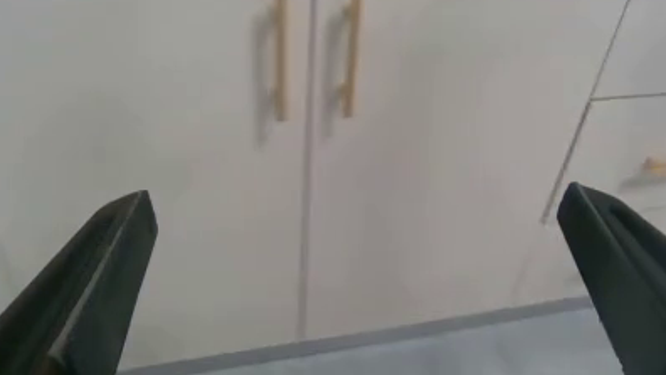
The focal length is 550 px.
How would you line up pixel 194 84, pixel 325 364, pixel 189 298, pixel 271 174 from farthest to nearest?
pixel 325 364 > pixel 189 298 > pixel 271 174 > pixel 194 84

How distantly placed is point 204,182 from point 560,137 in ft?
1.685

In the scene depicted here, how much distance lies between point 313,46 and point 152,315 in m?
0.467

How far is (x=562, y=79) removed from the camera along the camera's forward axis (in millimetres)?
756

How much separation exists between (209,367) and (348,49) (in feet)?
2.117

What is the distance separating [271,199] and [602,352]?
80.1 centimetres

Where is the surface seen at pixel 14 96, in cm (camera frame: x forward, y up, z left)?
(57.6, 9.5, 33.6)

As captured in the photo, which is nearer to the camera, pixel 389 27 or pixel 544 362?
pixel 389 27

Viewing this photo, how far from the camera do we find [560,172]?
0.864m

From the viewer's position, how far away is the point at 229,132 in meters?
0.667

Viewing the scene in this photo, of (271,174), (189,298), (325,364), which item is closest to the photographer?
(271,174)

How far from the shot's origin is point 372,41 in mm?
648

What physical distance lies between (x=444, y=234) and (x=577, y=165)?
228mm

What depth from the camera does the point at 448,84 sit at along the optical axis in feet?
2.337

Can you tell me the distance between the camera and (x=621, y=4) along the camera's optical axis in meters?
0.709

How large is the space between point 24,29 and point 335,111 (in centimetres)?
34.6

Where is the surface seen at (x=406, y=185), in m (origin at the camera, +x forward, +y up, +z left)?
(0.795, 0.001, -0.104)

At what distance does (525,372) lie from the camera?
1.057 meters

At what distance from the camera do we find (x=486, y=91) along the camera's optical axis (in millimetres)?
734

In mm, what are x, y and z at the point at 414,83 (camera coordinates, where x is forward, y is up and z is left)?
(698, 128, -100)

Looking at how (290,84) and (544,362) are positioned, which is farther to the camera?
(544,362)

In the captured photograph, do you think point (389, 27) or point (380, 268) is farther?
point (380, 268)

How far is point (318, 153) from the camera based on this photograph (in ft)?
2.364
